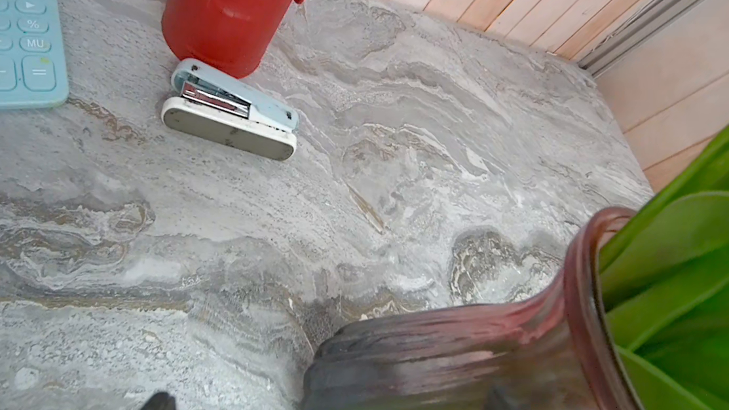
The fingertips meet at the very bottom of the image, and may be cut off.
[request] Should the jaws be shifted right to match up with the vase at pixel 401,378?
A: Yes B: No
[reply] A
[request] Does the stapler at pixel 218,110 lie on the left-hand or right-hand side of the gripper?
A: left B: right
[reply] A
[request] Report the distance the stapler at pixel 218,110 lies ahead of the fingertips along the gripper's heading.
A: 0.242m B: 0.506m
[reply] A
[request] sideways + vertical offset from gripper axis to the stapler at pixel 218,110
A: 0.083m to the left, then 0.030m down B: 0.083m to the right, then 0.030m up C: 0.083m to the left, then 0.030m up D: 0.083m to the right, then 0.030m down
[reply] A
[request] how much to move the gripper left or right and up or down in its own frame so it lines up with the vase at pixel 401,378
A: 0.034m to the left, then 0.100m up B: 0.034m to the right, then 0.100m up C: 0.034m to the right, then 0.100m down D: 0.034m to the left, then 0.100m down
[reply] C
